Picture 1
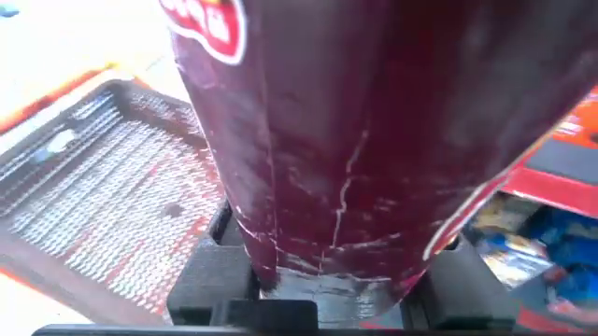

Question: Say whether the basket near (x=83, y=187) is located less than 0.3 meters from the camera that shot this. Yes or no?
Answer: No.

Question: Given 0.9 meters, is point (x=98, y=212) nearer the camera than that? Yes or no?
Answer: Yes.

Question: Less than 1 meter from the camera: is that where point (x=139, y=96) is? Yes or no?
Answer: Yes.

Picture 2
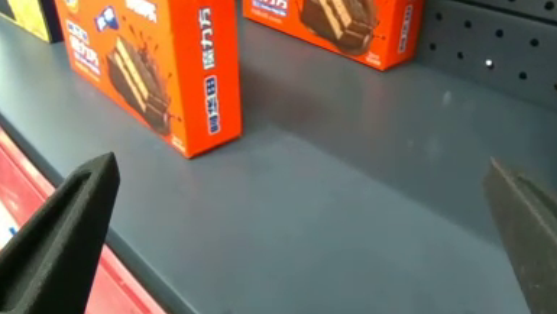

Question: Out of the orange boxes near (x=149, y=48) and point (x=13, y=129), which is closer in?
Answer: orange boxes near (x=149, y=48)

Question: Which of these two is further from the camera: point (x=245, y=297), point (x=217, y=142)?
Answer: point (x=217, y=142)

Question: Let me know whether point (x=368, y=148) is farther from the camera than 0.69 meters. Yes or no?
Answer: No.

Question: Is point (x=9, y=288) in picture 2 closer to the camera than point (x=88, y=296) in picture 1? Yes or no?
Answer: Yes.

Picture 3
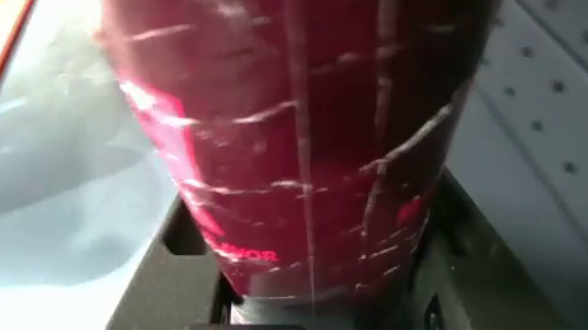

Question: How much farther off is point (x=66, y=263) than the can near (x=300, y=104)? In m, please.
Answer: 0.140

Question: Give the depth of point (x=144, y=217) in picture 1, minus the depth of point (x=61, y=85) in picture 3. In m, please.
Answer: 0.230

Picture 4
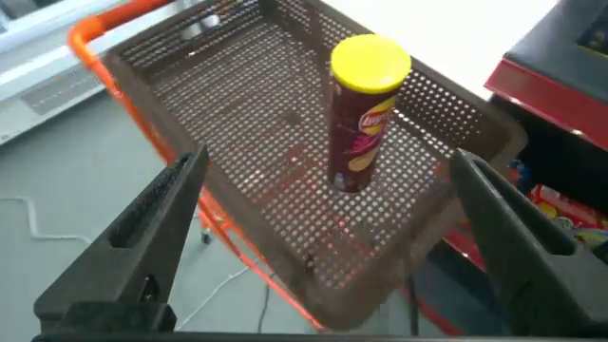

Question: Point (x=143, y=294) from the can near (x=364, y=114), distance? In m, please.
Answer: 0.278

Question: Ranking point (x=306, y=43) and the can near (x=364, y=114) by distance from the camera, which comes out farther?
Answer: point (x=306, y=43)

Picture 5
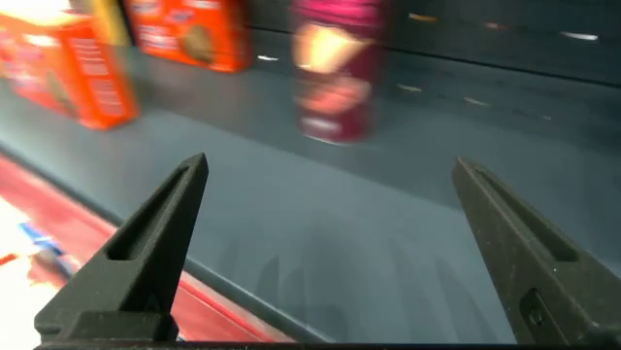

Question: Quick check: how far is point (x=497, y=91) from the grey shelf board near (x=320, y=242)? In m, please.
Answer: 0.256

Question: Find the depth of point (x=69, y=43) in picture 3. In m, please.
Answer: 0.289

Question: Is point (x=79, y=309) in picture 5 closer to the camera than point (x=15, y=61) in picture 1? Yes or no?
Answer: Yes.

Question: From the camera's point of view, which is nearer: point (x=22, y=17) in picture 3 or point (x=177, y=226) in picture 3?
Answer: point (x=177, y=226) in picture 3

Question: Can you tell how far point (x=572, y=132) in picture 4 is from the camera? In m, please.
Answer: 0.387

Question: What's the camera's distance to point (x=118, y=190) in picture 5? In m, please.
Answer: 0.262

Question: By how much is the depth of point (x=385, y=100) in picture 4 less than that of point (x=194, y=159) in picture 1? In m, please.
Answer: 0.236

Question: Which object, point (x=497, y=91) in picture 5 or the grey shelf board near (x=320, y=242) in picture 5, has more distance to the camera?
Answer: point (x=497, y=91) in picture 5

